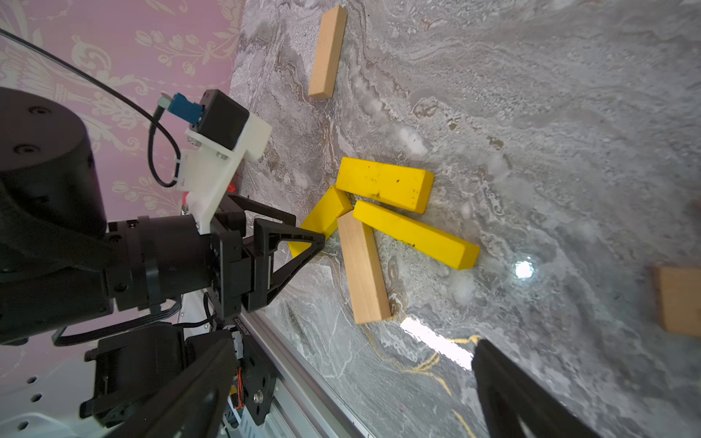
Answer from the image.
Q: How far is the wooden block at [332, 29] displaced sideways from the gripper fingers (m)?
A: About 0.02 m left.
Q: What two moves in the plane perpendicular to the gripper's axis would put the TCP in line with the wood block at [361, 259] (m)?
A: The gripper should go 0.01 m right and 0.04 m down.
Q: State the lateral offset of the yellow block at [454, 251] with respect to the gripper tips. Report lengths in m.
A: For the yellow block at [454, 251]: 0.06 m right.
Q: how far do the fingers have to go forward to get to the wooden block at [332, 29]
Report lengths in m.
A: About 0.26 m, forward only.
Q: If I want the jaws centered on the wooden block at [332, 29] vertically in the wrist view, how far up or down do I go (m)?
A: Offset is 0.14 m up.
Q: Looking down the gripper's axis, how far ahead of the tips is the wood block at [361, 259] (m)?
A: Approximately 0.11 m.
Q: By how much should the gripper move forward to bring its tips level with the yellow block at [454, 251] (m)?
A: That'd be 0.06 m.
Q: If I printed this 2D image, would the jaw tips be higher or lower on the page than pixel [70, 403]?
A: In the 2D image, the jaw tips appear higher than pixel [70, 403].
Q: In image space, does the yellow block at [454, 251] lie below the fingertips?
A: No.
